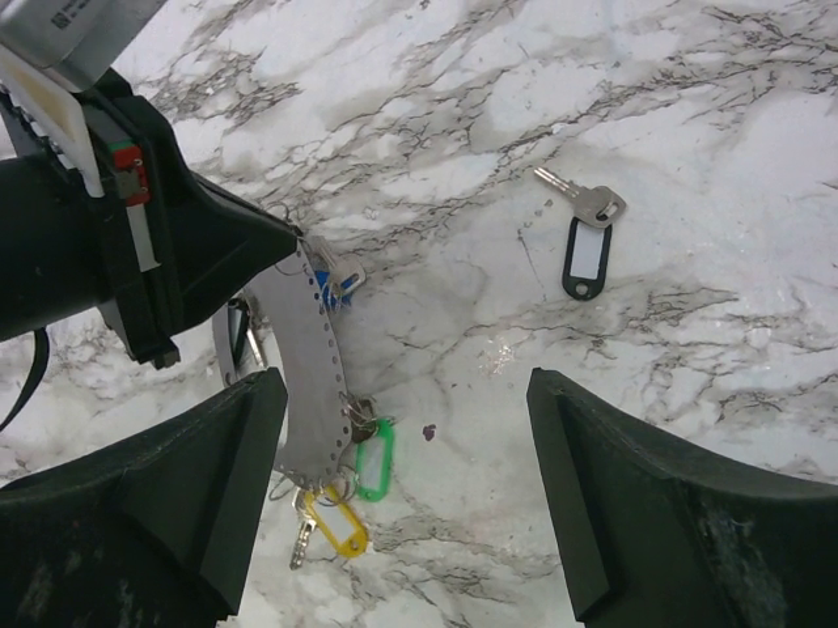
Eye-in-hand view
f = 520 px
How much distance separates the camera from the yellow tag located at (x=342, y=526)? 0.304 m.
need distance the green tag located at (x=376, y=450) to the yellow tag located at (x=342, y=526) 0.050 m.
Next: overall length of the green tag located at (x=376, y=450). 0.047 m.
